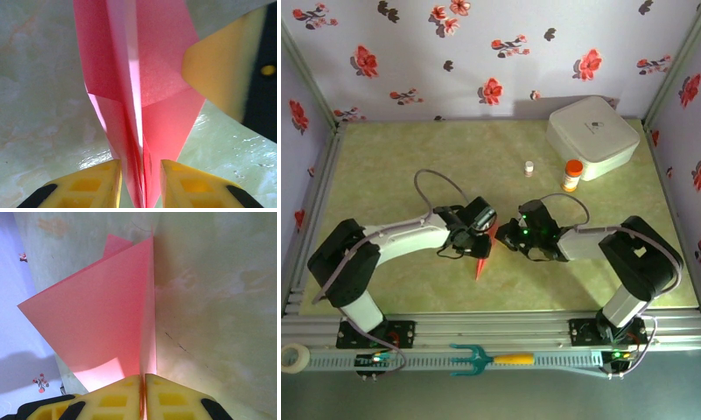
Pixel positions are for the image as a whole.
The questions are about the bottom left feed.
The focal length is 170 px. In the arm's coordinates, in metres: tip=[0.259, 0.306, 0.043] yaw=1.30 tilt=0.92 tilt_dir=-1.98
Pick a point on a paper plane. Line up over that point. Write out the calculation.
Paper plane: pixel (99, 320)
Spot straight below the gripper: (179, 362)
Offset right in the image ~ -0.062 m
Offset up in the image ~ 0.019 m
Image right, in the arm's axes = (cos(yaw), sin(yaw)) = (cos(1.30), sin(1.30)) = (0.267, 0.964)
Image up, in the arm's axes = (-sin(yaw), cos(yaw)) = (-0.964, 0.267)
Move = offset right * image right + offset up * image up = -0.062 * (0.267, 0.964) + 0.019 * (-0.964, 0.267) = (-0.035, -0.055) m
Target = tip + move = (0.259, 0.306) + (-0.035, -0.055) = (0.224, 0.251) m
Distance to move = sqrt((-0.035)**2 + (-0.055)**2) = 0.065 m
Lined up already (within 0.02 m)? 0.065 >= 0.02, so no
